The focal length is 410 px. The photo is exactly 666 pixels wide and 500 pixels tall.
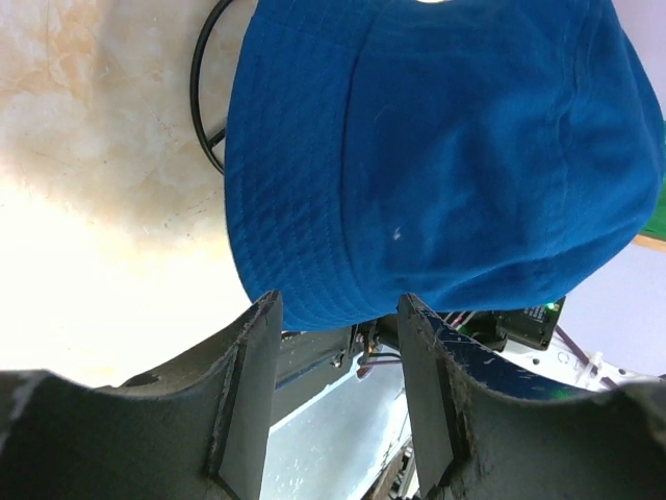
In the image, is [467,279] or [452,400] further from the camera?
[467,279]

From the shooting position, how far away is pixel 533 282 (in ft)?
0.602

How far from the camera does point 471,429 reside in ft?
0.212

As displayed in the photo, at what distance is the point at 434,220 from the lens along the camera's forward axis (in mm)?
169

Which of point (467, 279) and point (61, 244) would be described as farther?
point (61, 244)

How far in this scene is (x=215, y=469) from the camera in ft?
0.235

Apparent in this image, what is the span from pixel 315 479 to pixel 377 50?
0.703 m

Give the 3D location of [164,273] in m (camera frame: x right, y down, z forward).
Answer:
(-0.119, 0.016, 0.277)

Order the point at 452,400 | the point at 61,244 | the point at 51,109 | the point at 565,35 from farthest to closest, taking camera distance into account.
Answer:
the point at 61,244, the point at 51,109, the point at 565,35, the point at 452,400

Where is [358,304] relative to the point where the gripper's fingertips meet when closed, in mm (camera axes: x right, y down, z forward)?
(9, 6, 44)

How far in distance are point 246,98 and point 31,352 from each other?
0.600 feet

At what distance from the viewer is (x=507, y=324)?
40.8 cm

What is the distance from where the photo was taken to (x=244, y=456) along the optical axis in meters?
0.092

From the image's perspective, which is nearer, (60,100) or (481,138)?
(481,138)

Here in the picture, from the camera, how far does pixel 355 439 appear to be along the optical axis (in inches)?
31.31

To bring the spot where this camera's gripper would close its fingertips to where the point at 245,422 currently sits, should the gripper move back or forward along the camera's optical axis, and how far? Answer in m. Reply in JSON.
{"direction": "back", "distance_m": 0.057}

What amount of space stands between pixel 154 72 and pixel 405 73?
0.146 metres

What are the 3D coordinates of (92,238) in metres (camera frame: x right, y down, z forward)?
(-0.138, -0.007, 0.226)

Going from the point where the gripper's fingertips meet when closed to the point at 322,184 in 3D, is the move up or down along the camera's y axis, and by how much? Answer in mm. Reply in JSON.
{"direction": "up", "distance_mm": 46}

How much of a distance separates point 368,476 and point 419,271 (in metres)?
1.014

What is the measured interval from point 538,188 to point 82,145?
0.714ft

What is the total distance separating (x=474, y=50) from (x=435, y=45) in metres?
0.015

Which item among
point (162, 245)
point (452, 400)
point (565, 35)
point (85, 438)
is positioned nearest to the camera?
point (85, 438)

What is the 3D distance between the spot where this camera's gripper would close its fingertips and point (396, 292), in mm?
45

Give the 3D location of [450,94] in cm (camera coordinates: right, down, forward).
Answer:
(4.4, -6.1, 15.8)

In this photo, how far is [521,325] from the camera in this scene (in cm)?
39.8

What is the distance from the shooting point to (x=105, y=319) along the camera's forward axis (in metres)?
0.250
